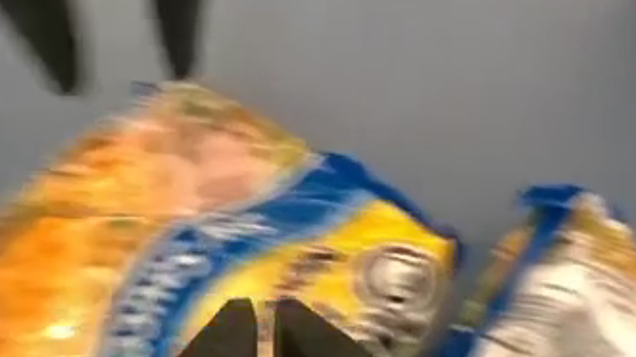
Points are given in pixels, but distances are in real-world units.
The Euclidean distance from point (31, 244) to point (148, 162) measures 40 millimeters.
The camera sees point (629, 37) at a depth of 298 millimeters.
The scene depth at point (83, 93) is 198 millimeters.
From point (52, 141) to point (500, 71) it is 173 millimeters.
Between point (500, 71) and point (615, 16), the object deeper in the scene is point (615, 16).
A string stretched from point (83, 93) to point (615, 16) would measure 234 millimeters.
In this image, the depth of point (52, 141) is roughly 185 millimeters.
